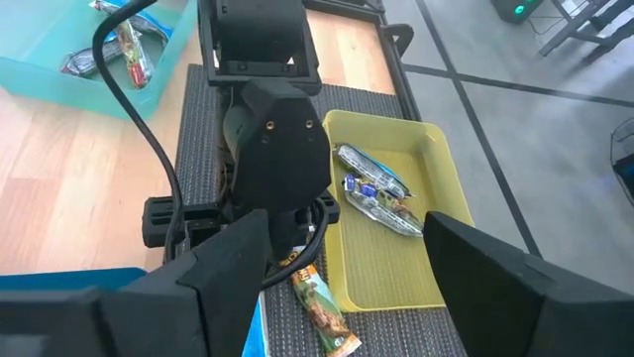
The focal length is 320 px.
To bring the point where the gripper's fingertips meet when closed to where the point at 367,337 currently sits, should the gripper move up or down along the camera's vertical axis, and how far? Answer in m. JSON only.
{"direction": "down", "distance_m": 0.165}

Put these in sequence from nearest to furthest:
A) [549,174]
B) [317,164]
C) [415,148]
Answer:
1. [317,164]
2. [415,148]
3. [549,174]

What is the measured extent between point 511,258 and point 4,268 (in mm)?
413

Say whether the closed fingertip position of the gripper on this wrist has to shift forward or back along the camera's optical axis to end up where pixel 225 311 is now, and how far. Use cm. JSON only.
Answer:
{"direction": "back", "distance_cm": 3.9}

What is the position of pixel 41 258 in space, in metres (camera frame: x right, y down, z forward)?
(-0.271, 0.081, 0.311)

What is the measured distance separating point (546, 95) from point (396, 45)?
2470 mm

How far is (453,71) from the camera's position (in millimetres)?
2264

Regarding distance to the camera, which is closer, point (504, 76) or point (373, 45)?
point (373, 45)

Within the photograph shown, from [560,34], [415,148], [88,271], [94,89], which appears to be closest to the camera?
[88,271]

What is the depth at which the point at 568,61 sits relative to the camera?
2898mm

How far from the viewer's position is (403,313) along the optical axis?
0.389 meters

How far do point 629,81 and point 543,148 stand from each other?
6.139 ft

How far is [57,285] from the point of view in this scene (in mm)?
270

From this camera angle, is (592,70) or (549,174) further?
(592,70)

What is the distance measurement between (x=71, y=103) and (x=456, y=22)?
297.1 cm

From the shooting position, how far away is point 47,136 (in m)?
0.370

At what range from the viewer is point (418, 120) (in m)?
0.547

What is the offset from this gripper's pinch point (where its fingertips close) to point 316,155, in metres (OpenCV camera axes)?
(-0.011, -0.032, 0.096)

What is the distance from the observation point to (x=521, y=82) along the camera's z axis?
246.6cm

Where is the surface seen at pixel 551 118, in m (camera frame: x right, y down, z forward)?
(1.730, -0.425, 2.333)

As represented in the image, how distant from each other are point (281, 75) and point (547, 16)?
383.0 centimetres

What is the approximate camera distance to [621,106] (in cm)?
274.0

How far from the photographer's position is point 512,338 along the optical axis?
0.065 m

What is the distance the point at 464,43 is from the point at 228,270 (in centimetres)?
293.1

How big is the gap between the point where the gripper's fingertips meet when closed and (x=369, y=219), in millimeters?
339

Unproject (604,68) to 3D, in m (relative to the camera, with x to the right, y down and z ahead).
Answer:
(2.764, -1.027, 3.035)

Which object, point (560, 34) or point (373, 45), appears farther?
point (560, 34)
